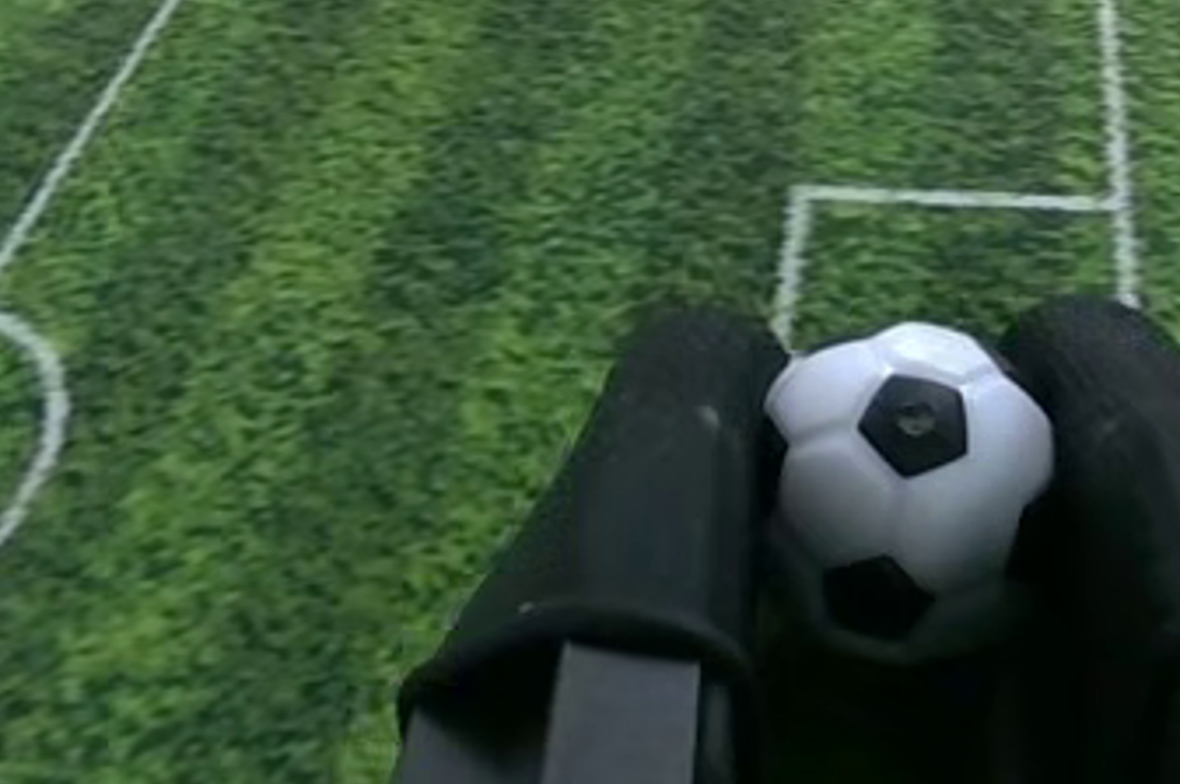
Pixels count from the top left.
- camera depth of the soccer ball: 81 millimetres
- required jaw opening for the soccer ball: 15 millimetres
